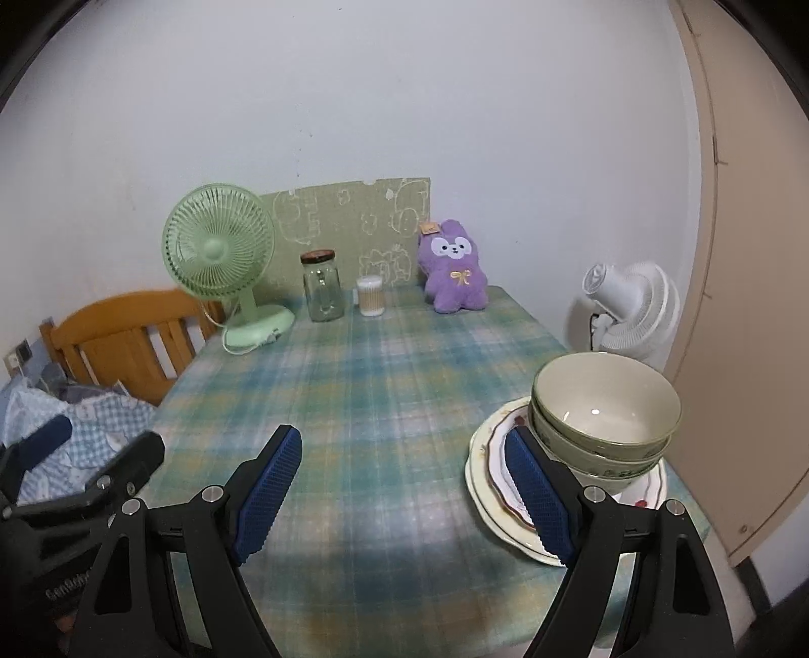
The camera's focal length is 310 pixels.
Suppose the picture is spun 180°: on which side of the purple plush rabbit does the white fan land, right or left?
left
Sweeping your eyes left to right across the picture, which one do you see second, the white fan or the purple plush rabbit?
the white fan
